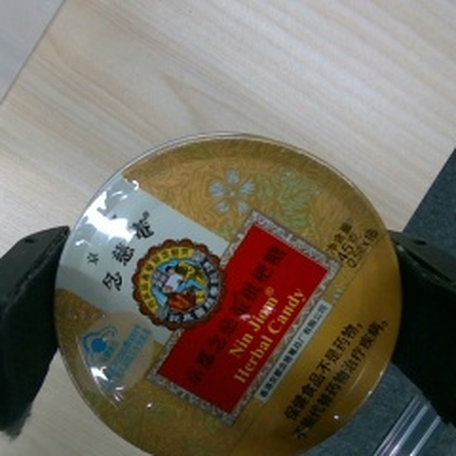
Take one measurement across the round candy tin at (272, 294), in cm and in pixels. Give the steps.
Actual size ≈ 5.9 cm
Endpoints: (57, 294), (399, 294)
Size in pixels = 399 - 57 = 342 px
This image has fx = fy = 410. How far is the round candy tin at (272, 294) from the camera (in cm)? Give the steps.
Depth = focal length × actual size / size in pixels = 410 × 5.9 / 342 = 7.1 cm
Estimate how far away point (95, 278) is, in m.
0.070
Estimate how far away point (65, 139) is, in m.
0.201
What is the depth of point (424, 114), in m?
0.211
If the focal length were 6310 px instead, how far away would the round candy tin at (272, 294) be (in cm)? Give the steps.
Depth = focal length × actual size / size in pixels = 6310 × 5.9 / 342 = 108.9 cm
